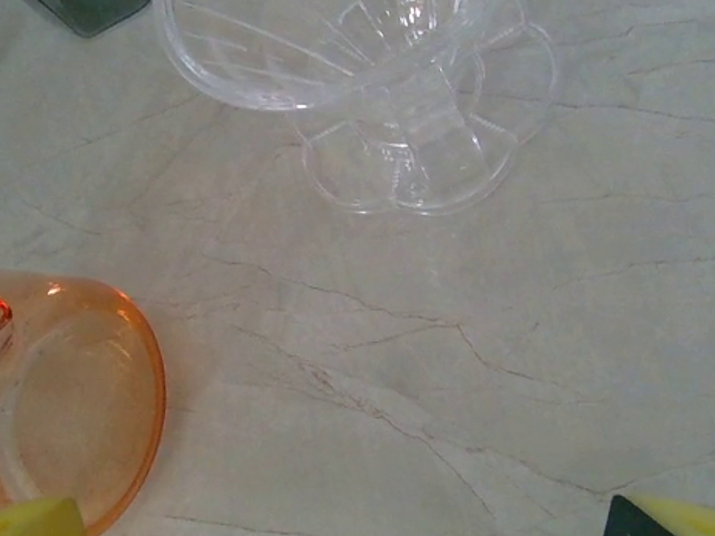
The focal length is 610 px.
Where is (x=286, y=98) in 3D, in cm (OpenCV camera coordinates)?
(-1.7, -3.9, 14.2)

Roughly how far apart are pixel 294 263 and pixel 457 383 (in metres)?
0.07

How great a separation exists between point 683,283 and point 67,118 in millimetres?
274

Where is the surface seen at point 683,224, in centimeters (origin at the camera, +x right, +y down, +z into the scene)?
(9.5, -1.2, 18.0)

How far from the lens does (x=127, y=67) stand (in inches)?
11.38

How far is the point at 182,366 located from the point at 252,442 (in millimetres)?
42

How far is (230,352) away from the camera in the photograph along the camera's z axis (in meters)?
0.22

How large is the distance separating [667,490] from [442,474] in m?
0.06

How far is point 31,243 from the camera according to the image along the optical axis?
27.6 centimetres

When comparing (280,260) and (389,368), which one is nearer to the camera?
(389,368)

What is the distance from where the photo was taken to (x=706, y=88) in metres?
0.19

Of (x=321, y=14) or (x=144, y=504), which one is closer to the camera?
(x=144, y=504)

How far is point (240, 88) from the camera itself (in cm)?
14.9

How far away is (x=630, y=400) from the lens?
169mm

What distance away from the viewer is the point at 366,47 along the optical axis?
24.0 centimetres

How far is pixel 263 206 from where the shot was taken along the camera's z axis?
23.5 centimetres

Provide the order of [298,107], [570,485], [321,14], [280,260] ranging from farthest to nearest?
1. [321,14]
2. [280,260]
3. [570,485]
4. [298,107]

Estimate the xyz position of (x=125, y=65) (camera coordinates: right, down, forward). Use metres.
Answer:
(-0.111, -0.097, 0.290)

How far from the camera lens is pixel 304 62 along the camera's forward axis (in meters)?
0.24

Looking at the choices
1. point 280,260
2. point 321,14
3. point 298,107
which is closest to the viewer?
point 298,107

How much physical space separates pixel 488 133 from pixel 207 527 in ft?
0.54

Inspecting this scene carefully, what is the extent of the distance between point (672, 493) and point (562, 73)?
0.442ft

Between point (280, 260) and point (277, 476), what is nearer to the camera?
point (277, 476)
